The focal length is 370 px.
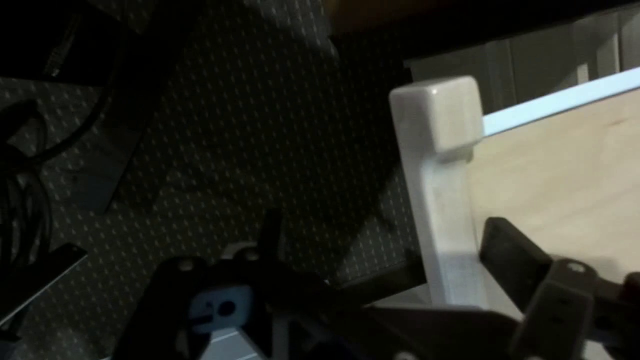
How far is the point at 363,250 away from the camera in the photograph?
0.977 meters

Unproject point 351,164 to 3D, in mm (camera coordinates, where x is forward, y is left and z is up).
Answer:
(915, -77, 43)

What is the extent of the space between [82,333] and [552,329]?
1085 millimetres

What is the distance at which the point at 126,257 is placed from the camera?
0.873 meters

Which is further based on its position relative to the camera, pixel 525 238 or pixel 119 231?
pixel 119 231

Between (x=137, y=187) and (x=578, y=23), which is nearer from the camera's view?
(x=578, y=23)

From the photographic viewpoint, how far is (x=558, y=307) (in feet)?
0.296

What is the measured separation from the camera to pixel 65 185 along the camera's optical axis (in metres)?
0.796

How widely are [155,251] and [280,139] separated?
404 millimetres

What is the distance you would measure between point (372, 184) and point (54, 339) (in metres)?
0.862

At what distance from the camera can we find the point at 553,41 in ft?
1.346

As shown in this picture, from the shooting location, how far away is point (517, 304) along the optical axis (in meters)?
0.134

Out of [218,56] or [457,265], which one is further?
[218,56]

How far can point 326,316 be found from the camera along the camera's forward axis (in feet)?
0.273

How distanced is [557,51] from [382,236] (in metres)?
0.645

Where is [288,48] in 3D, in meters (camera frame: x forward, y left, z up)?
(0.824, 0.071, 0.298)

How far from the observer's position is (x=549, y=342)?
76 millimetres

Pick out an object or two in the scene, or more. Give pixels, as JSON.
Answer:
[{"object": "drawer", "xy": [560, 175]}]
